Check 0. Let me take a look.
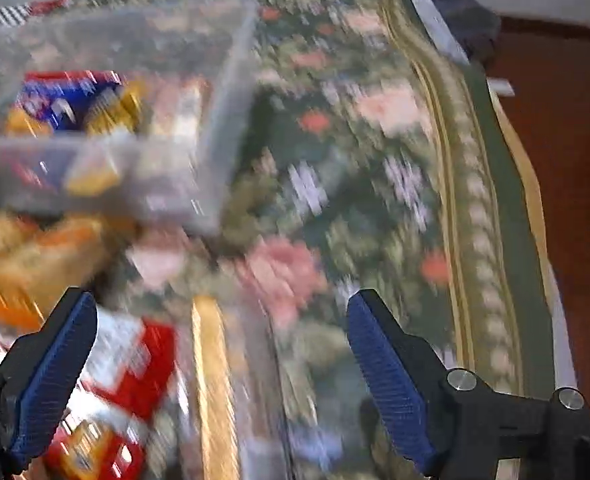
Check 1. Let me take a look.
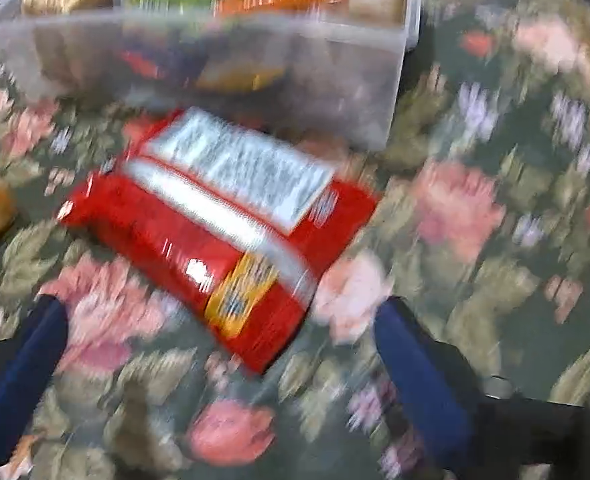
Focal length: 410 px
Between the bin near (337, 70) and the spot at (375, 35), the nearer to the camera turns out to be the spot at (375, 35).
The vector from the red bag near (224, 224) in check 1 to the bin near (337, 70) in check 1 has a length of 3 in.
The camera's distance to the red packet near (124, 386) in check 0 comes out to 6 in.
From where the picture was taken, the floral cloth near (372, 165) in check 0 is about 10 in away.
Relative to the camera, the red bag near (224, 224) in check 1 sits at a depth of 6 in.
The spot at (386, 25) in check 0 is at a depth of 19 in.
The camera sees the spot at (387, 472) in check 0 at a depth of 6 in.
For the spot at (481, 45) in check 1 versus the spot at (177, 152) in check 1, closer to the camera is the spot at (177, 152) in check 1.
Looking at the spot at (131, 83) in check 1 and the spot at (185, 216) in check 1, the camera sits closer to the spot at (185, 216) in check 1.
